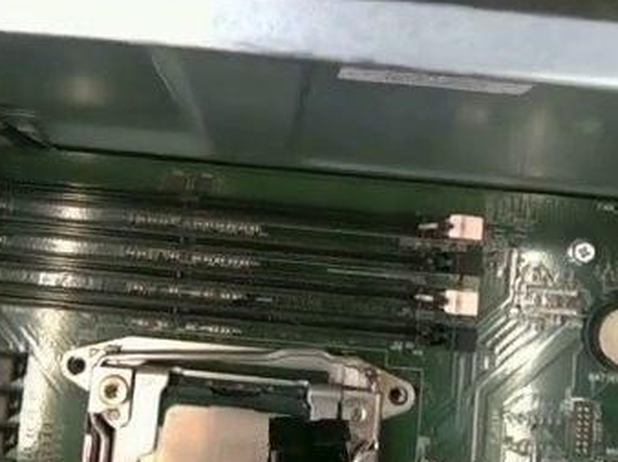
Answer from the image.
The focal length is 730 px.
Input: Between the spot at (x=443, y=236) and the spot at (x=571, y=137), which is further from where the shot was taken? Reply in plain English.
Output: My answer is the spot at (x=443, y=236).
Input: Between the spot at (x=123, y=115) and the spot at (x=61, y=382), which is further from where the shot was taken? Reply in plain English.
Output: My answer is the spot at (x=61, y=382).
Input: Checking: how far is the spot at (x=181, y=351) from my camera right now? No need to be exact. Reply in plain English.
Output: Close to 8 inches.
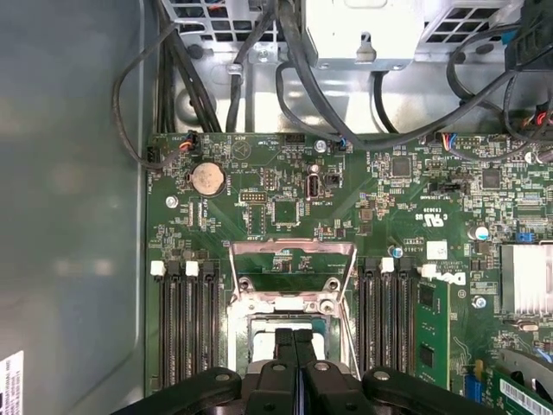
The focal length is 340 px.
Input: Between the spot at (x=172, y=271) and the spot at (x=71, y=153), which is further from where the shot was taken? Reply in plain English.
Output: My answer is the spot at (x=172, y=271).
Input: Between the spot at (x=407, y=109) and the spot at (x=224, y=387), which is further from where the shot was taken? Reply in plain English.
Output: My answer is the spot at (x=407, y=109).
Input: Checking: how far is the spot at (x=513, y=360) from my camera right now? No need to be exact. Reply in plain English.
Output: Close to 7 inches.
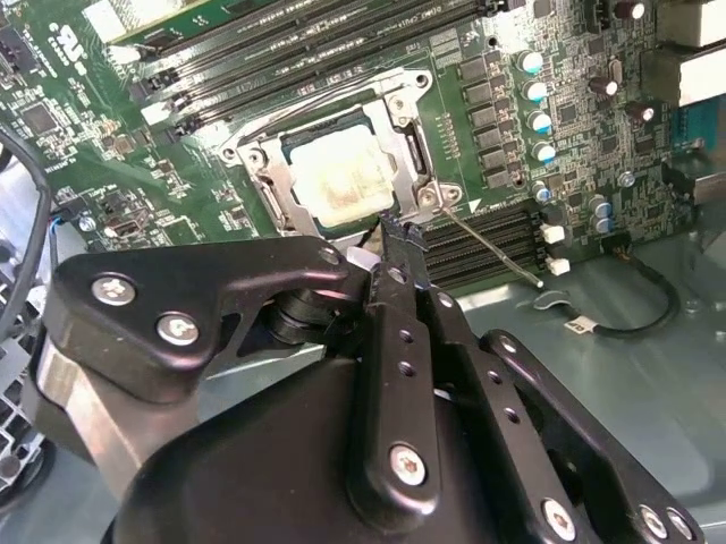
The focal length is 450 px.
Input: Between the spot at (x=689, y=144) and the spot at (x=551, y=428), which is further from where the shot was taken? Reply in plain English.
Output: My answer is the spot at (x=689, y=144).
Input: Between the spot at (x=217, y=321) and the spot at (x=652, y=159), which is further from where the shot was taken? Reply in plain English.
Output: My answer is the spot at (x=652, y=159).
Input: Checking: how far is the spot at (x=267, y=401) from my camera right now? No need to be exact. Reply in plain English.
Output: Close to 3 inches.
